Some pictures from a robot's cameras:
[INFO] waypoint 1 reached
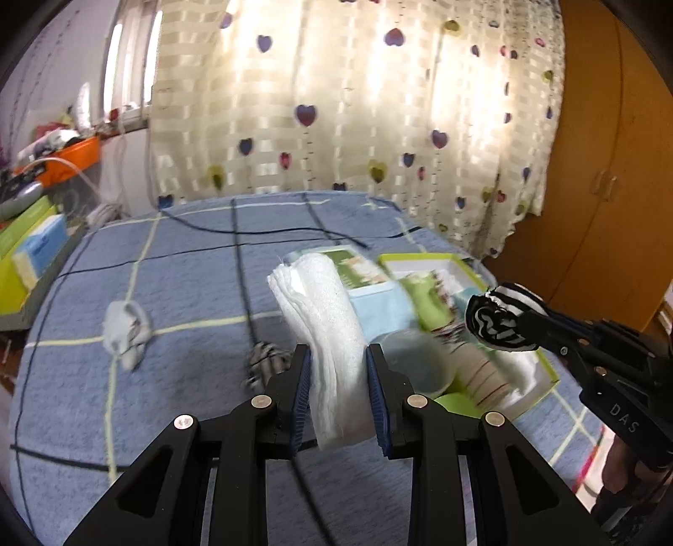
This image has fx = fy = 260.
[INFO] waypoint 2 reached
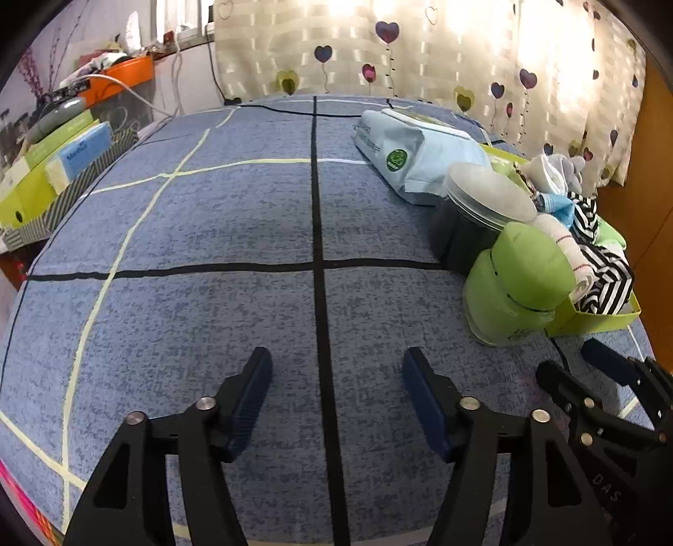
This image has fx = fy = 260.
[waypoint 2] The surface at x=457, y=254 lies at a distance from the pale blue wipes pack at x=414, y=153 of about 9 cm.
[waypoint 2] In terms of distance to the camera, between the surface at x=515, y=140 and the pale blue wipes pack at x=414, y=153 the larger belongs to the surface at x=515, y=140.
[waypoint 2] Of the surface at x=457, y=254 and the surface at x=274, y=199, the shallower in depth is the surface at x=457, y=254.
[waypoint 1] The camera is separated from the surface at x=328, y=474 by 17 cm.
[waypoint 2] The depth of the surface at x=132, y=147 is 32 cm.
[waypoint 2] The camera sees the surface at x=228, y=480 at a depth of 8 cm.
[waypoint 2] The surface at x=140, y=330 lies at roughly 12 cm from the camera.
